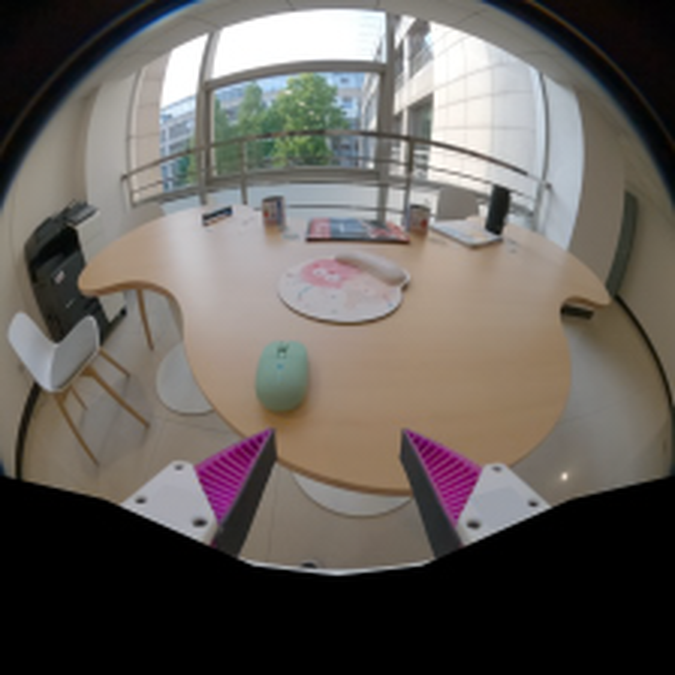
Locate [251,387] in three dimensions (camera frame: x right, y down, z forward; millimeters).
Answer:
(-103, 60, 298)

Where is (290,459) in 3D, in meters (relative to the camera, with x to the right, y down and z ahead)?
(-0.046, 0.119, 0.234)

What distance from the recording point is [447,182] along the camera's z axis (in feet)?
5.900

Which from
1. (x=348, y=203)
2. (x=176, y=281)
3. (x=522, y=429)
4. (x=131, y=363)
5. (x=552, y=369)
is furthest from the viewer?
(x=348, y=203)

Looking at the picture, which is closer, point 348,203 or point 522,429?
point 522,429

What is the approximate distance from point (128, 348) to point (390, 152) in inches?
95.01

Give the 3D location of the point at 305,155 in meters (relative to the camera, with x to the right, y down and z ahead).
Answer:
(-0.255, -1.437, 1.716)

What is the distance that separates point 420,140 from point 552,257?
1382mm

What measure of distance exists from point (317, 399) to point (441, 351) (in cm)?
18.8

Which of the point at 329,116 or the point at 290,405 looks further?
the point at 329,116

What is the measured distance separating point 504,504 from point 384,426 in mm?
203

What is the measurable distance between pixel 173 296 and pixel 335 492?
0.869m

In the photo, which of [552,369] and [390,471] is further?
[552,369]

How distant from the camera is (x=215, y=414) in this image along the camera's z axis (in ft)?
3.646

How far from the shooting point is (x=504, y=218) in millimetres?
814

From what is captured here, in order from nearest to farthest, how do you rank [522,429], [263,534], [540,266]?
[522,429]
[540,266]
[263,534]

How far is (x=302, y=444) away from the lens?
9.73 inches

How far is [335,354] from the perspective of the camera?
34.6 centimetres

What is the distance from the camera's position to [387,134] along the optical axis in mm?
1508

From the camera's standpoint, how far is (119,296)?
1578 millimetres

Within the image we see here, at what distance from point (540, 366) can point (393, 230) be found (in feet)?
1.821

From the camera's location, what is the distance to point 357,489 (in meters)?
0.222

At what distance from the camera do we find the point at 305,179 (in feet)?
6.028
